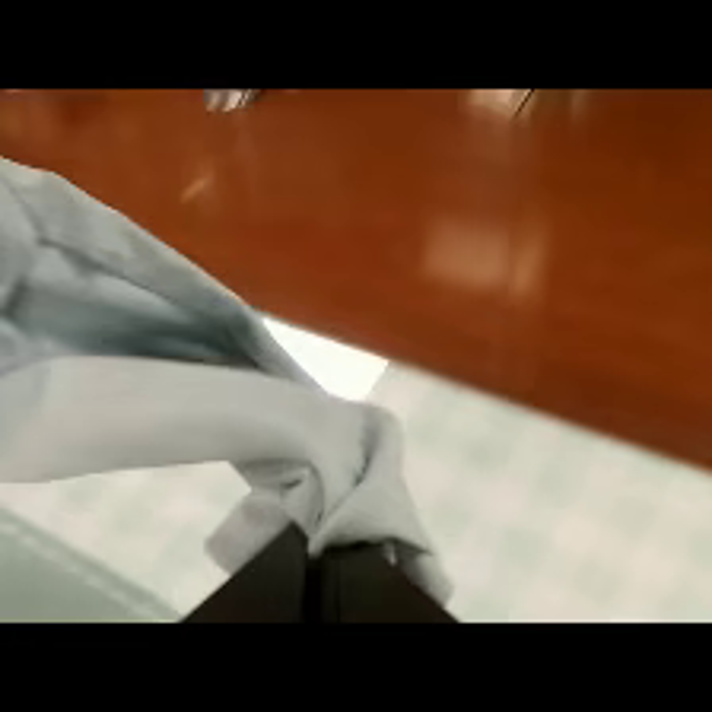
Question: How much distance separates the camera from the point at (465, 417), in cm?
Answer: approx. 81.7 centimeters

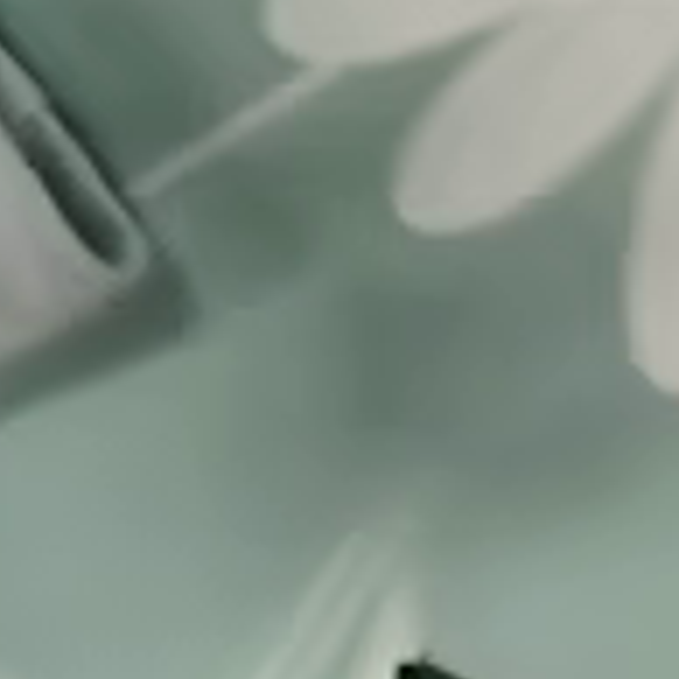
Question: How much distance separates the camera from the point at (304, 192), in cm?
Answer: approx. 19.1 centimeters

